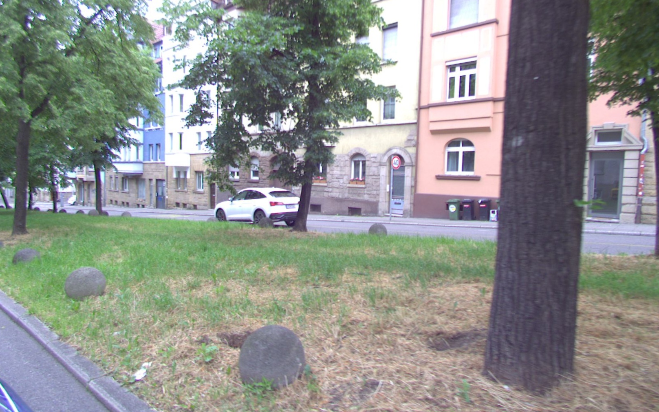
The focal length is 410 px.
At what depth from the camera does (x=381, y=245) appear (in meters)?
7.87

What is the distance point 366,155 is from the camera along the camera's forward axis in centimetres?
2196

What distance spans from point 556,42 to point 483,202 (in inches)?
621

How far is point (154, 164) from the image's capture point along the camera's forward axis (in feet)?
129

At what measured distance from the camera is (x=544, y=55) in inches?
89.9

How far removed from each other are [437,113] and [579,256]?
13.9 m

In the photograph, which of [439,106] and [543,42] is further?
[439,106]

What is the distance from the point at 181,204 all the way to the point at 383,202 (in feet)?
71.3

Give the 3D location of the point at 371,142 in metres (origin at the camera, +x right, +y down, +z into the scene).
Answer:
(2.23, -3.35, 21.73)

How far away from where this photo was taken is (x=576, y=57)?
2216 millimetres

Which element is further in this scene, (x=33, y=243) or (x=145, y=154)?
(x=145, y=154)

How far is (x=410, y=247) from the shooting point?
23.8ft

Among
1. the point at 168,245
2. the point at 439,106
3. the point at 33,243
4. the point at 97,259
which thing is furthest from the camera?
the point at 439,106

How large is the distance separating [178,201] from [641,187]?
32.9 metres

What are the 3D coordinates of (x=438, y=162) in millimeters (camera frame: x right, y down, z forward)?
(5131, -1982, 19094)

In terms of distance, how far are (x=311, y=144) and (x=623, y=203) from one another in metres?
12.3

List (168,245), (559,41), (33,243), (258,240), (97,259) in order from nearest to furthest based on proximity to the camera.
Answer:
(559,41)
(97,259)
(168,245)
(258,240)
(33,243)

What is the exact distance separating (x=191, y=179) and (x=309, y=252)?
30.0 metres

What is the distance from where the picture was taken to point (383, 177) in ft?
69.5

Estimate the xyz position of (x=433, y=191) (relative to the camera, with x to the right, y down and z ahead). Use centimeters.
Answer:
(494, -68, 1935)

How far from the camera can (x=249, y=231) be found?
36.4 feet

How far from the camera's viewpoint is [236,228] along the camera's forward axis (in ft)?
41.0
